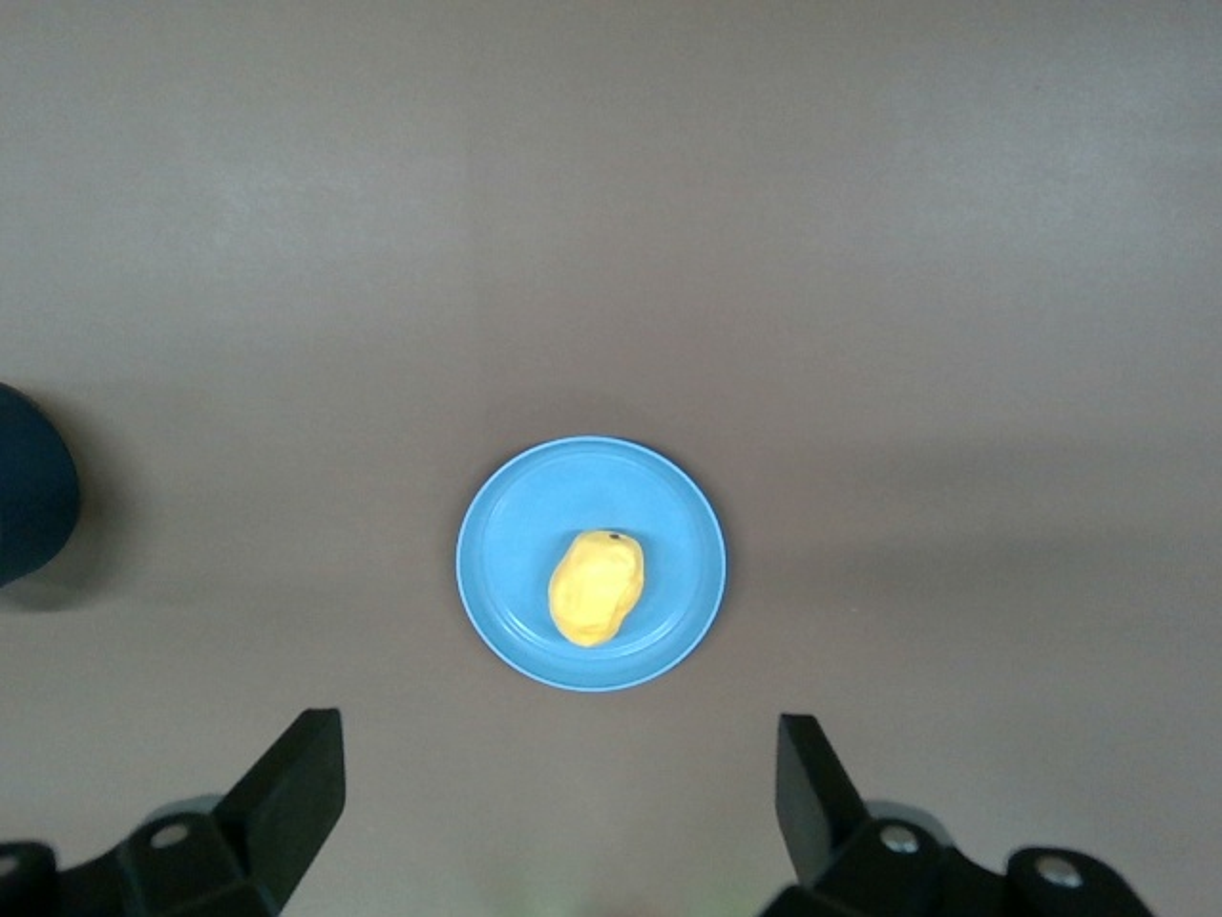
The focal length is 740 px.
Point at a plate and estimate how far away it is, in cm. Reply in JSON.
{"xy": [575, 486], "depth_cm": 54.7}
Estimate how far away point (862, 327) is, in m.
0.52
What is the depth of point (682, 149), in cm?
50.0
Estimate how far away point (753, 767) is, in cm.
59.7
